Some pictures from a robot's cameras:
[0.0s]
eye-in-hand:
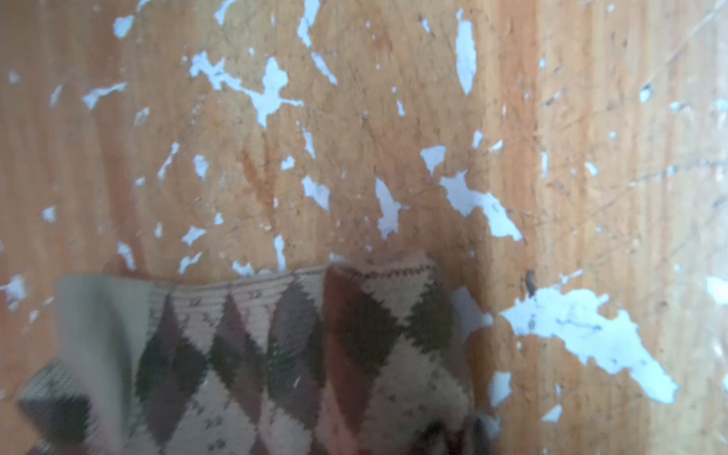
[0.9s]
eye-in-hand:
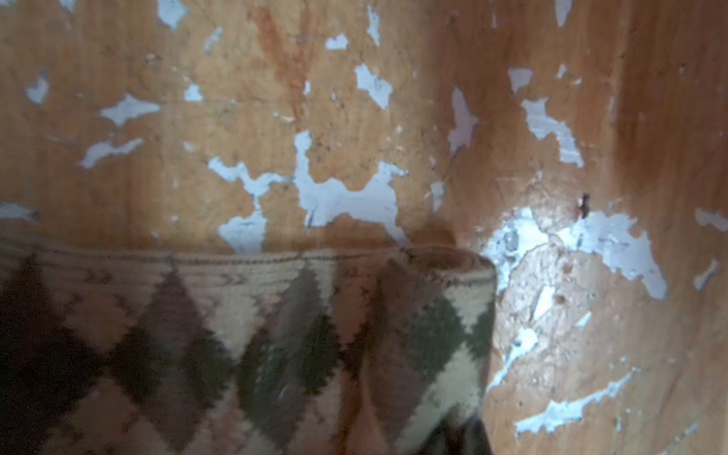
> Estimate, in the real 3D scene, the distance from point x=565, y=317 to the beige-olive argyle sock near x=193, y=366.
Roughly 9.1 cm
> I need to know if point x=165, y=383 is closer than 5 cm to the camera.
No
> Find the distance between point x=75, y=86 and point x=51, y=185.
Roughly 2.0 cm
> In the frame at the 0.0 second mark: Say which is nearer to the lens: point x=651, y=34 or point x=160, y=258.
Point x=651, y=34
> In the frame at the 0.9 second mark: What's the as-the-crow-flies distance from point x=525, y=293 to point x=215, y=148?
Roughly 8.3 cm
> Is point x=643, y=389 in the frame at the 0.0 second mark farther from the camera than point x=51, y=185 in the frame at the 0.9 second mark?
No
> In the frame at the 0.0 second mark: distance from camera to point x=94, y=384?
Roughly 16.4 cm
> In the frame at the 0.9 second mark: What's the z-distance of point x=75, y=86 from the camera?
Roughly 9.6 cm
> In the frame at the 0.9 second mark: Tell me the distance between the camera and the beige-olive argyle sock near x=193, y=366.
Roughly 9.2 cm
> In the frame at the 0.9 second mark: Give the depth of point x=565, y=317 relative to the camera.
Roughly 10.1 cm
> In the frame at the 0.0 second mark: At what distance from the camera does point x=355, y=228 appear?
Roughly 11.0 cm
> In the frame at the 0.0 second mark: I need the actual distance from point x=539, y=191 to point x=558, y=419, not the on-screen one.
Roughly 5.1 cm
